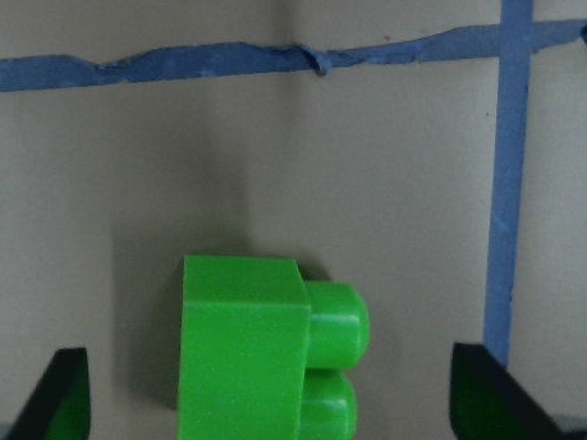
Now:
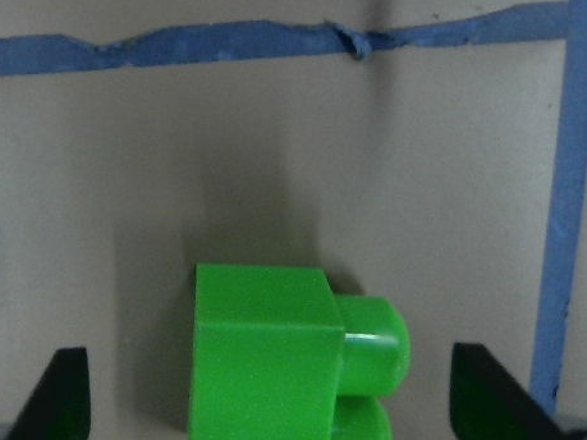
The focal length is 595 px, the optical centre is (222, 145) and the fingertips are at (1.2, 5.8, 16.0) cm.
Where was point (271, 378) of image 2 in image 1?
[249, 354]
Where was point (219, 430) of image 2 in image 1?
[205, 403]
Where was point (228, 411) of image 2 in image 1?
[213, 385]
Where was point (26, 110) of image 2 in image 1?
[35, 122]
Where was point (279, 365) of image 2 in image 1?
[256, 341]
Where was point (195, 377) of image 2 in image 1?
[183, 356]
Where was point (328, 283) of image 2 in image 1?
[298, 270]
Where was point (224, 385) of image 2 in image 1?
[209, 361]
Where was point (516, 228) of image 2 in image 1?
[463, 222]
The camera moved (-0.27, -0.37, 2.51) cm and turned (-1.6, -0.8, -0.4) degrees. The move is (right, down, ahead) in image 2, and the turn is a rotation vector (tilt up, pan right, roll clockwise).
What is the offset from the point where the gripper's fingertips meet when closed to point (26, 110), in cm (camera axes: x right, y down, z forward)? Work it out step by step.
In image 1: (35, 122)
Lens distortion: small
Corrected for the turn = (35, 122) rotated by (1.6, 0.8, 0.4) degrees = (44, 104)
Disparity in x = 44 - 26 = 18 px
Pixels from centre = 44 - 222 = -178 px
Depth = (focal length * move right - pixels from centre * move ahead) / disparity = (595 * (-0.27) - (-178) * 2.51) / 18 = (-160.65 - (-446.78)) / 18 = 286.13 / 18 = 15.9 cm
Right of the camera = (x - centre x) * depth / focal length = (26 - 222) * 15.9 / 595 = -5.2 cm
Down from the camera = (y - centre y) * depth / focal length = (110 - 145) * 15.9 / 595 = -0.9 cm
Offset = (right, down, depth) - fingertips = (-5.2, -0.9, 15.9) - (1.2, 5.8, 16.0) = (-6.4, -6.7, -0.1) cm
Between the fingers? no
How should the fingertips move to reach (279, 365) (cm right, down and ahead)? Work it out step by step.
In image 1: (256, 341)
Lens distortion: small
Corrected for the turn = (256, 341) rotated by (1.6, 0.8, 0.4) degrees = (263, 323)
Disparity in y = 323 - 365 = -42 px
Pixels from centre = 323 - 145 = 178 px
Depth = (focal length * move down - pixels from centre * move ahead) / disparity = (595 * (-0.37) - 178 * 2.51) / (-42) = (-220.15 - 446.78) / (-42) = -666.93 / (-42) = 15.9 cm
Right of the camera = (x - centre x) * depth / focal length = (279 - 222) * 15.9 / 595 = 1.5 cm
Down from the camera = (y - centre y) * depth / focal length = (365 - 145) * 15.9 / 595 = 5.9 cm
Offset = (right, down, depth) - fingertips = (1.5, 5.9, 15.9) - (1.2, 5.8, 16.0) = (0.3, 0.1, -0.1) cm
Between the fingers? yes
